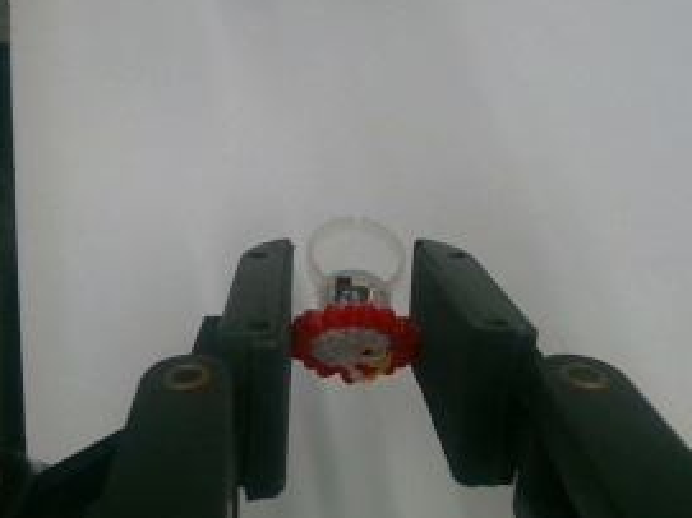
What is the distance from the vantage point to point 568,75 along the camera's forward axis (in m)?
0.179

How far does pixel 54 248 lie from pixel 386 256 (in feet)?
0.288

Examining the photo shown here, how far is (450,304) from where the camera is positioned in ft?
0.268

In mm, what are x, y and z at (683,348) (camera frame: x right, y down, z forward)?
(90, 24, 158)

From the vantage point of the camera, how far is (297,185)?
0.156m

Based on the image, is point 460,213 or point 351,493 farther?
point 460,213

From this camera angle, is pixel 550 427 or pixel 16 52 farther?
pixel 16 52

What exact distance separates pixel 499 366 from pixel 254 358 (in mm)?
32

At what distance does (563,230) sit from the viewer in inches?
6.42

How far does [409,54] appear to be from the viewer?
174mm

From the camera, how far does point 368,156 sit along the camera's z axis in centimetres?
16.1

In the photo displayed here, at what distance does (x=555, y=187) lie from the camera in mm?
167

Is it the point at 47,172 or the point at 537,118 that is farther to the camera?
the point at 537,118

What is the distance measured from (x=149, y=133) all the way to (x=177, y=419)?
115 millimetres

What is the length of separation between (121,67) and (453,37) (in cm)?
10.3

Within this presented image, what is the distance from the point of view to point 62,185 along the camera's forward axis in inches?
5.74

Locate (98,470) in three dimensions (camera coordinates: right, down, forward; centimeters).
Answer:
(-2.9, 2.5, 6.2)
